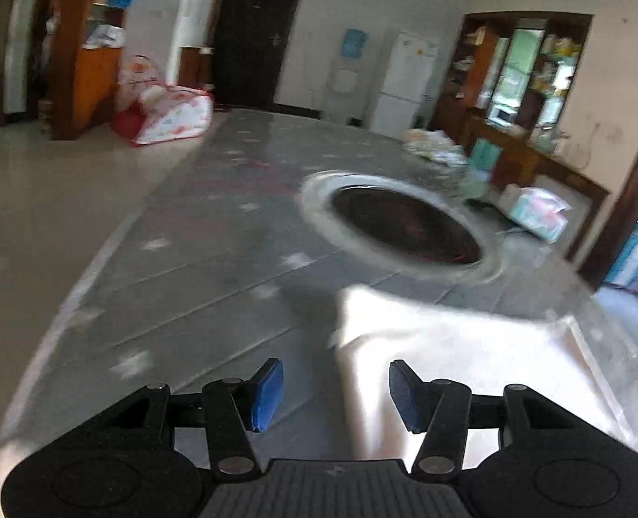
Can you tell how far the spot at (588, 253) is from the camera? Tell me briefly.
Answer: Estimated at 172.3 cm.
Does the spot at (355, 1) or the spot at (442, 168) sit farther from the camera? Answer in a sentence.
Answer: The spot at (355, 1) is more distant.
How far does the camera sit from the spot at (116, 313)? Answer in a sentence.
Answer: It's roughly 22.5 cm from the lens.
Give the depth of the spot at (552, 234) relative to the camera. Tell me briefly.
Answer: 56.4 cm or so.
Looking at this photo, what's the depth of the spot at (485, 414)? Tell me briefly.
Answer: Roughly 8.1 cm.
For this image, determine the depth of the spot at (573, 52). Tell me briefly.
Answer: Roughly 179.4 cm.
